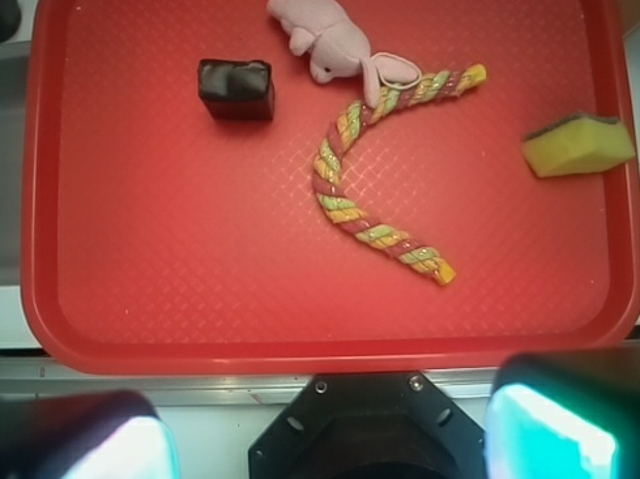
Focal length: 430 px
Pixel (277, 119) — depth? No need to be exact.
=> About 29 cm from the camera.
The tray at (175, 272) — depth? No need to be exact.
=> About 28 cm from the camera.
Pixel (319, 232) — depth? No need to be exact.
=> About 28 cm from the camera.
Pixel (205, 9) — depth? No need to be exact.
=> About 30 cm from the camera.
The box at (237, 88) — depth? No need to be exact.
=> About 25 cm from the camera.
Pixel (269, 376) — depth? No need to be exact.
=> About 28 cm from the camera.
